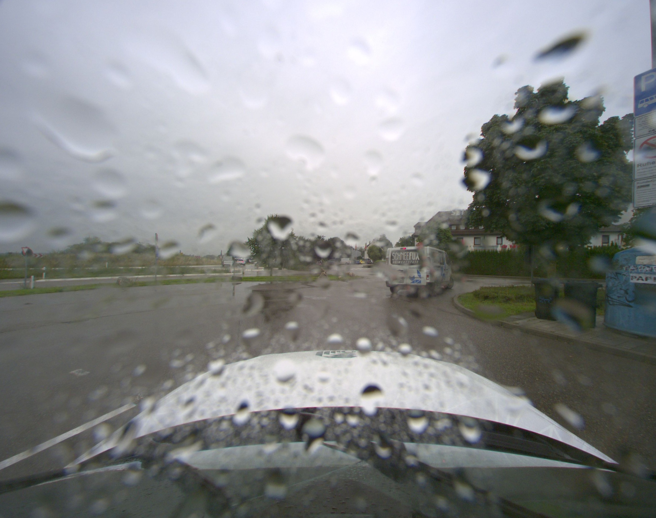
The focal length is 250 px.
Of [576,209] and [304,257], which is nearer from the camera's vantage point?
[576,209]

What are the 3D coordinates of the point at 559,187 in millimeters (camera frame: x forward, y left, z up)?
(7029, -6492, 1997)

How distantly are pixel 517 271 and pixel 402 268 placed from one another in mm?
24801

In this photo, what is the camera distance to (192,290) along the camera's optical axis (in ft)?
37.4

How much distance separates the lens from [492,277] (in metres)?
23.6

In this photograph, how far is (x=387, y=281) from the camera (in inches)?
389

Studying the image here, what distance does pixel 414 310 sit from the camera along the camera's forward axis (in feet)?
30.5

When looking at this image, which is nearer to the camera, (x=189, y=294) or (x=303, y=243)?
(x=189, y=294)

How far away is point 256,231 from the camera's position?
2117cm

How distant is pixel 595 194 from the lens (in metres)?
7.39

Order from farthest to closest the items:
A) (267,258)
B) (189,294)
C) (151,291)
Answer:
(267,258) > (151,291) > (189,294)

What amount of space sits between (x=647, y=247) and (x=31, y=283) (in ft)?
120

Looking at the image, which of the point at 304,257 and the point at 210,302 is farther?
the point at 304,257

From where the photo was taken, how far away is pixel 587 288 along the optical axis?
4892 mm

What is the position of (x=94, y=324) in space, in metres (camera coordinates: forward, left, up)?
(5.72, 5.55, -1.54)

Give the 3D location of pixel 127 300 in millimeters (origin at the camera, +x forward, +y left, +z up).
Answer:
(8805, 7359, -1519)

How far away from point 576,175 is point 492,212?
8.01 ft

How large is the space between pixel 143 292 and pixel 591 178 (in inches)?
663

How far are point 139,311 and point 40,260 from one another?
45617 millimetres

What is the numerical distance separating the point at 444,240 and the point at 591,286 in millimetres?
32874

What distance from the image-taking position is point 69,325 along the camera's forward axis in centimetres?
560

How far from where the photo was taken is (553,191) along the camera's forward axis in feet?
25.0

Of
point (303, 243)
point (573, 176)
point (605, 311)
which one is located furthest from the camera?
point (303, 243)
